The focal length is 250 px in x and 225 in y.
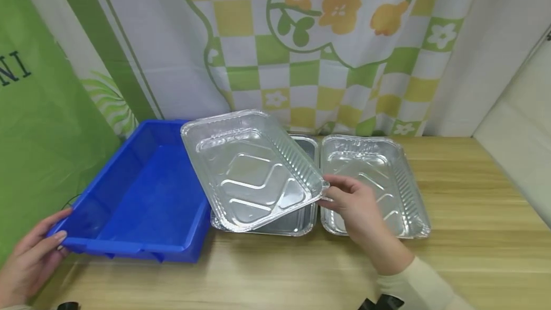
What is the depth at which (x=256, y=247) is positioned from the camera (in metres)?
0.507

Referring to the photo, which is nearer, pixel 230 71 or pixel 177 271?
pixel 177 271

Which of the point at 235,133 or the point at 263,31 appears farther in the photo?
the point at 235,133

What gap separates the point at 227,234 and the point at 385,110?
1.801 ft

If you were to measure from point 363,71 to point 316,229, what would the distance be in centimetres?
40.0

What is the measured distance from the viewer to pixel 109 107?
2.350ft

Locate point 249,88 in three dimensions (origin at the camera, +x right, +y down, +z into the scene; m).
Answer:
(-0.063, -0.182, 0.634)

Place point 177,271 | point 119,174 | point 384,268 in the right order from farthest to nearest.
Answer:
1. point 119,174
2. point 177,271
3. point 384,268

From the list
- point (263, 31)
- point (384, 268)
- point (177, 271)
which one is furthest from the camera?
point (263, 31)

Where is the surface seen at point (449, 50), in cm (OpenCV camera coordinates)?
(37.4, -25.0, 53.2)

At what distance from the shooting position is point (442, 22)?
0.493 m

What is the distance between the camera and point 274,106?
682mm

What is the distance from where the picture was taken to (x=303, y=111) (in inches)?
27.31

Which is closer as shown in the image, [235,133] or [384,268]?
[384,268]

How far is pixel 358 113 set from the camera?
665mm

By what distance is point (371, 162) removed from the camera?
2.254ft

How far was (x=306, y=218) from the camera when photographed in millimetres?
547

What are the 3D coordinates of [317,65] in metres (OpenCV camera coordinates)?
(0.101, -0.238, 0.606)

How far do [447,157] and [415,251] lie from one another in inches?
13.43

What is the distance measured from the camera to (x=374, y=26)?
487 mm

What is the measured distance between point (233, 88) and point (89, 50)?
12.62 inches

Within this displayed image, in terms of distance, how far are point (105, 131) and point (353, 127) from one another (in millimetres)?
661

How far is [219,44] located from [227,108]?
190 mm
